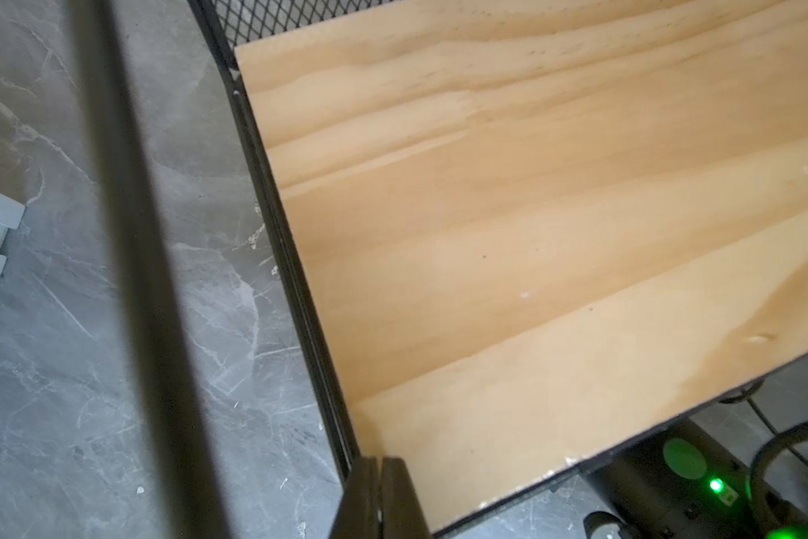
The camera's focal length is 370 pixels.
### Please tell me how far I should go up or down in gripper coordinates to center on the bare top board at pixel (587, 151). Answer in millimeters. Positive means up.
63

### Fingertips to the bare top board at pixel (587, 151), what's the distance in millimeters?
127

